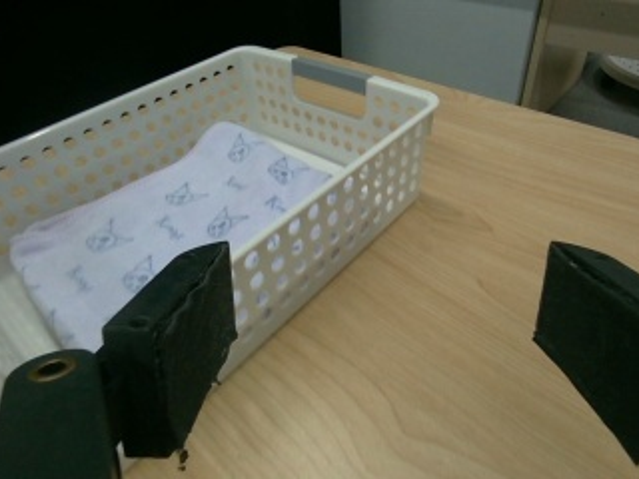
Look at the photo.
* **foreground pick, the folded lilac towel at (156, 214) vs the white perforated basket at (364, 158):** the white perforated basket
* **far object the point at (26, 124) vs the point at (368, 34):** the point at (368, 34)
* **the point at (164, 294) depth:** 7.5 centimetres
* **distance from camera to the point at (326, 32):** 133.0 centimetres
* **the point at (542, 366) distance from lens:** 22.4 centimetres
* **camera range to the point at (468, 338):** 24.1 centimetres
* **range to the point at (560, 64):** 139.2 centimetres
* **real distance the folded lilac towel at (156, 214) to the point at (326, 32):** 120.2 centimetres
